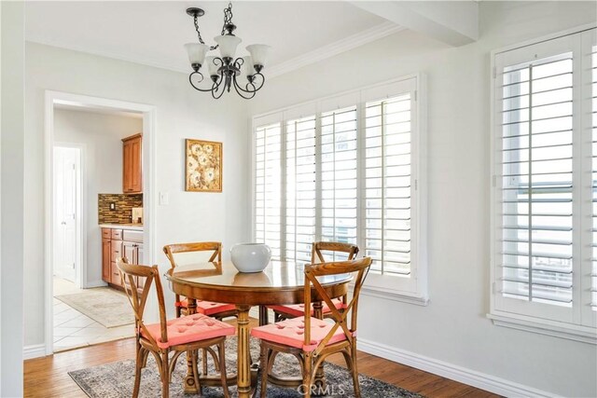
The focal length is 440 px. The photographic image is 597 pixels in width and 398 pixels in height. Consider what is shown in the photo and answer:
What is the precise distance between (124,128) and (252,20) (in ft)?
14.0

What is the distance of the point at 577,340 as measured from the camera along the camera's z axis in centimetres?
240

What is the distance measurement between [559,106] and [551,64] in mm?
257

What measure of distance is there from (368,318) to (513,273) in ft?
4.17

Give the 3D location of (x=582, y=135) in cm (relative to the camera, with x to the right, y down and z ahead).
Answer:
(153, -34, 236)

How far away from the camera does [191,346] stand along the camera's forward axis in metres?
2.37

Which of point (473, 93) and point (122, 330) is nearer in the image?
point (473, 93)

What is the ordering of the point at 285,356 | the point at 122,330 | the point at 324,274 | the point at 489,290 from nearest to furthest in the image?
the point at 324,274, the point at 489,290, the point at 285,356, the point at 122,330

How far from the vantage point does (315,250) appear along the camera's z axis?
343 centimetres

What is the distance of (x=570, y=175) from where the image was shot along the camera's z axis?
2402mm

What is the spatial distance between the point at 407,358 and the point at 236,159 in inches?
105

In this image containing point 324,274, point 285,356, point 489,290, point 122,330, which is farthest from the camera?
point 122,330

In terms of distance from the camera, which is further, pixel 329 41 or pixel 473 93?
pixel 329 41

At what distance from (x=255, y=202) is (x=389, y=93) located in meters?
1.98

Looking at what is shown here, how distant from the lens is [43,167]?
3568 millimetres

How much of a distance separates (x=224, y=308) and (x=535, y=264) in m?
1.98

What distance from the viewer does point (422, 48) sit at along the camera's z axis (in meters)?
3.21

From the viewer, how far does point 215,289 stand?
2314 mm

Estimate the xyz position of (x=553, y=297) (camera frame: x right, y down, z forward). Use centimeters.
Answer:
(143, 55, 245)

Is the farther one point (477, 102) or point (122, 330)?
point (122, 330)

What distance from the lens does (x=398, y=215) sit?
10.6ft

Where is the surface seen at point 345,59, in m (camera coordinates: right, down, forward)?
(0.41, -1.21, 3.78)

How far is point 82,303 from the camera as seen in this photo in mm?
5359
